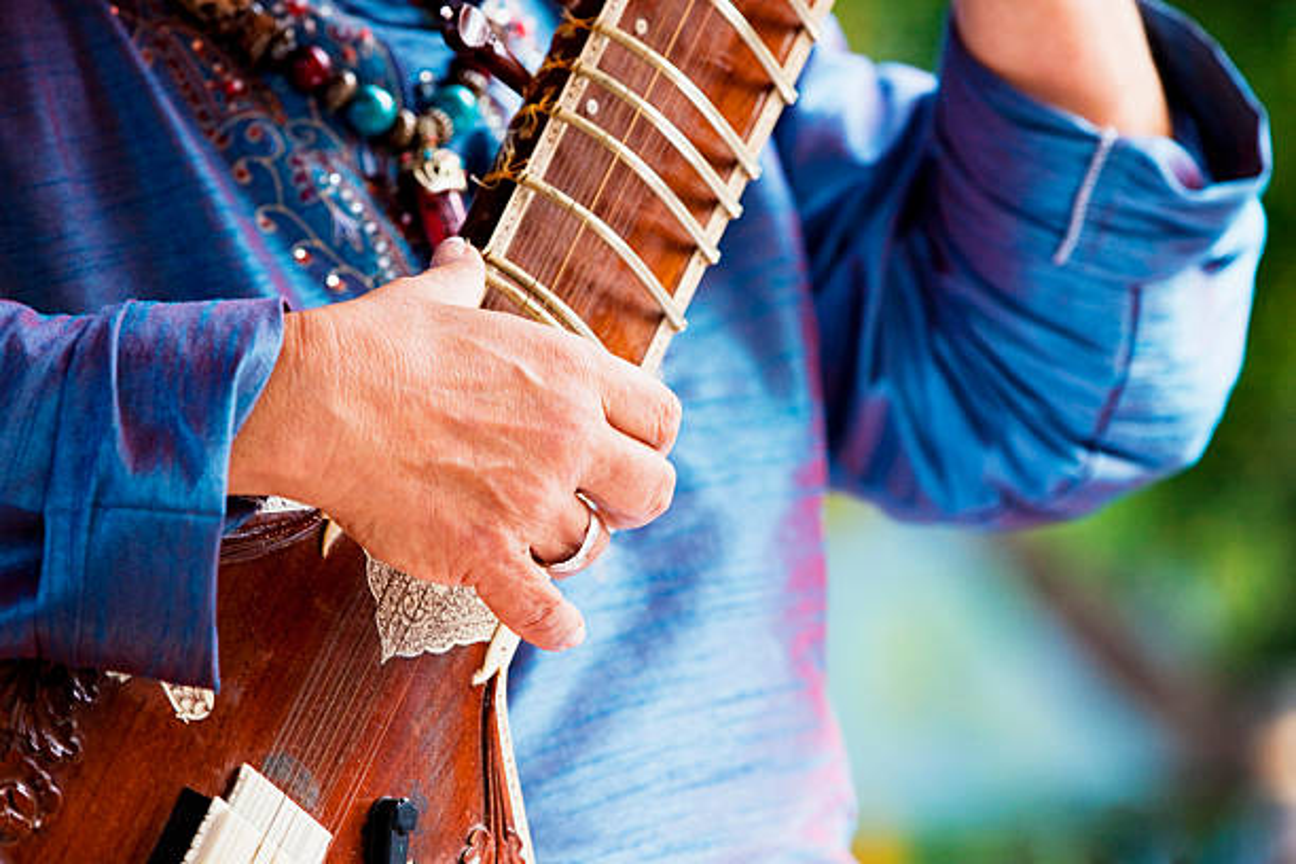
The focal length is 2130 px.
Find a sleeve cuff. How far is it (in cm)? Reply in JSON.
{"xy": [149, 481], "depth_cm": 60.5}
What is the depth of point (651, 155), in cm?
74.4
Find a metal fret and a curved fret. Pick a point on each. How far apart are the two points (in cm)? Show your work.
Metal fret: pixel (613, 242), depth ≈ 72.9 cm
Curved fret: pixel (644, 176), depth ≈ 73.7 cm
Gap in the image plane ≈ 2.6 cm
Depth gap = 73.7 - 72.9 = 0.8 cm
Total distance = √(gap in the image plane² + depth gap²) = √(2.6² + 0.8²) = 2.7 cm
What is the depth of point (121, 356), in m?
0.610
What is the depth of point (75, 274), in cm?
73.4
